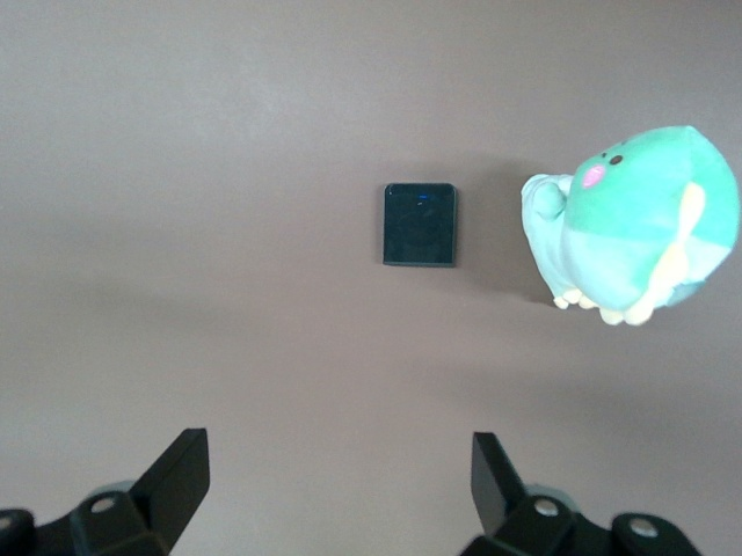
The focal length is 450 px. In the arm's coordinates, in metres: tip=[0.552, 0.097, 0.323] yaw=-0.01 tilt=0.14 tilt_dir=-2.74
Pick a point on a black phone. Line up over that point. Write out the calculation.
Black phone: pixel (419, 209)
Going straight down, the gripper lands at: (399, 283)
Gap right in the picture ~ 0.021 m
Gap up in the picture ~ 0.079 m
Picture right, in the arm's axes = (cos(yaw), sin(yaw)) = (cos(-0.01), sin(-0.01)) = (1.000, -0.010)
Picture up, in the arm's axes = (-sin(yaw), cos(yaw)) = (0.010, 1.000)
Move = gap right * picture right + gap up * picture up = 0.021 * (1.000, -0.010) + 0.079 * (0.010, 1.000) = (0.022, 0.079) m
Goal = tip + move = (0.552, 0.097) + (0.022, 0.079) = (0.574, 0.176) m
Distance to move = sqrt(0.022**2 + 0.079**2) = 0.082 m
Lined up before moving (within 0.02 m)? 0.082 >= 0.02, so no
